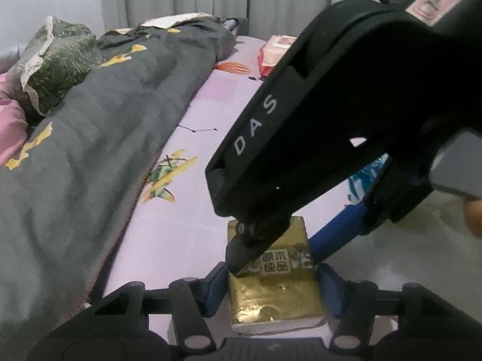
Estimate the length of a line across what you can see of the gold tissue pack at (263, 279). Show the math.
True size ≈ 4.7 cm
Edge pixels: (228, 287), (315, 269)
Apparent size = √((315 - 228)² + (287 - 269)²) = 89 px
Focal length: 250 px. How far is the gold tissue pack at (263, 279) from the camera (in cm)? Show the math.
Depth = focal length × true size / apparent size = 250 × 4.7 / 89 = 13.2 cm
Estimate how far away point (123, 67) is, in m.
0.25
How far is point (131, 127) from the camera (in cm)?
21.7
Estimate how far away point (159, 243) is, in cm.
17.4
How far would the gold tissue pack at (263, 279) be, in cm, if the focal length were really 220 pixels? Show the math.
Depth = focal length × true size / apparent size = 220 × 4.7 / 89 = 11.6 cm
